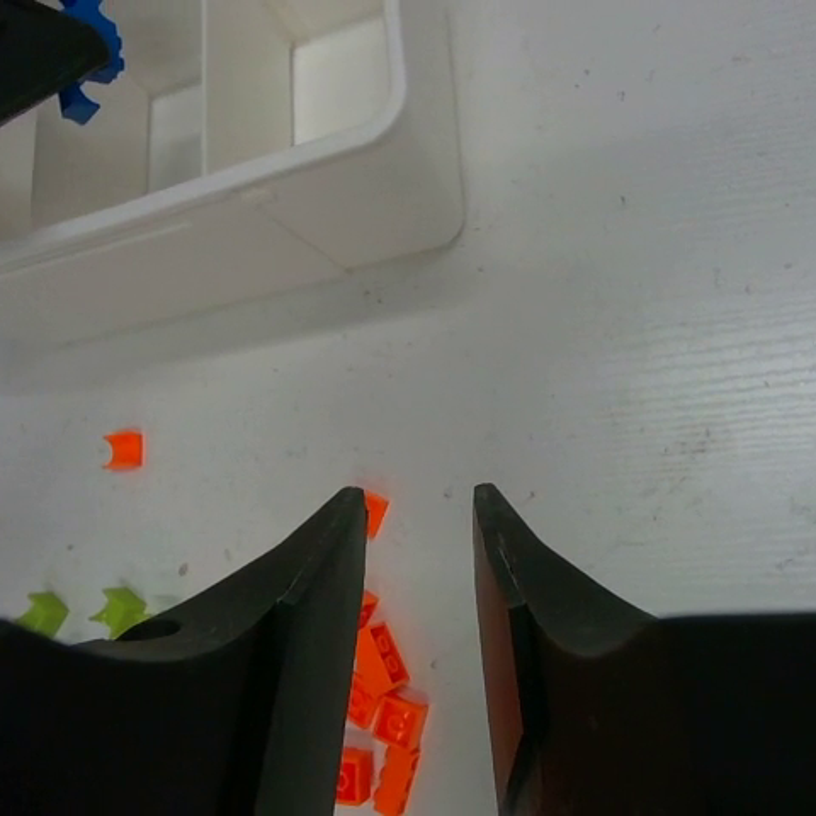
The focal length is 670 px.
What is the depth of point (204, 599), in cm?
8.6
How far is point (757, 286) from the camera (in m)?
0.233
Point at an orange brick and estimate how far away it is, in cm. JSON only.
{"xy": [398, 726], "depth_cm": 24.5}
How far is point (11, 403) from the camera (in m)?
0.356
